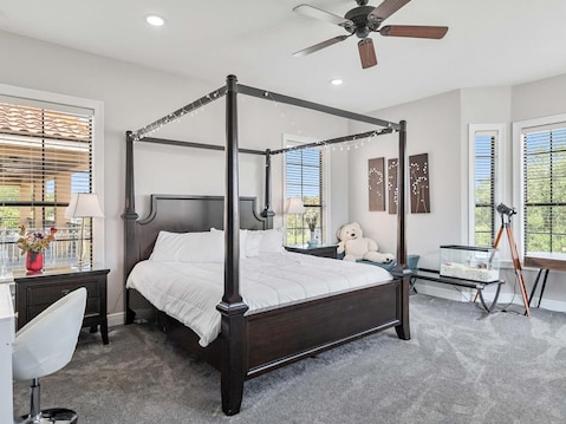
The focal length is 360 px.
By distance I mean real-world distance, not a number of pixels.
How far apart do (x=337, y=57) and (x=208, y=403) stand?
3.55 m

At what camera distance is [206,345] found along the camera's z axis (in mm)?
2332

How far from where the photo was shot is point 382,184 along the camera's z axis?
6037 mm

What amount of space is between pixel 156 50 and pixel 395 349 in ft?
12.4

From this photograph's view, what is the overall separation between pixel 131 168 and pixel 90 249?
98cm

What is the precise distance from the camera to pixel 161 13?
10.1ft

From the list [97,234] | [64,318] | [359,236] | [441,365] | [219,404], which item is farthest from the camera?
[359,236]

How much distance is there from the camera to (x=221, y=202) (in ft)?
15.5

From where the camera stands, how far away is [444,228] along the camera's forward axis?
17.4 feet

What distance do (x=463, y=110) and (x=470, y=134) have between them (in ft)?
1.11

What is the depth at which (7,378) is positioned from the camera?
1.75m

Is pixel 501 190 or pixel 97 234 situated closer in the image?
pixel 97 234

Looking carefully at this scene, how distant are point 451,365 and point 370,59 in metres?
2.66

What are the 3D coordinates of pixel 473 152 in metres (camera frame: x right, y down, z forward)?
(2.62, -0.81, 5.08)

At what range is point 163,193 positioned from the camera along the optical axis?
434cm

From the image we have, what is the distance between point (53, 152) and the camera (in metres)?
3.65

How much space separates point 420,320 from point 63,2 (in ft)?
15.1

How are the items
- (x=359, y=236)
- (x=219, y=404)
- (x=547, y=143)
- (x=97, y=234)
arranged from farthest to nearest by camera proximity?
(x=359, y=236), (x=547, y=143), (x=97, y=234), (x=219, y=404)

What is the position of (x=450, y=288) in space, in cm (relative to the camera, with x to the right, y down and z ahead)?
(239, 110, 518)

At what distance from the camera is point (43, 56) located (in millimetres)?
3569

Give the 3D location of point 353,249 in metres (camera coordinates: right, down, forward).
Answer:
(1.16, 0.63, 5.94)

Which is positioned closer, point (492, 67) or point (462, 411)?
point (462, 411)

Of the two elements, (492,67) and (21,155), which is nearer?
(21,155)
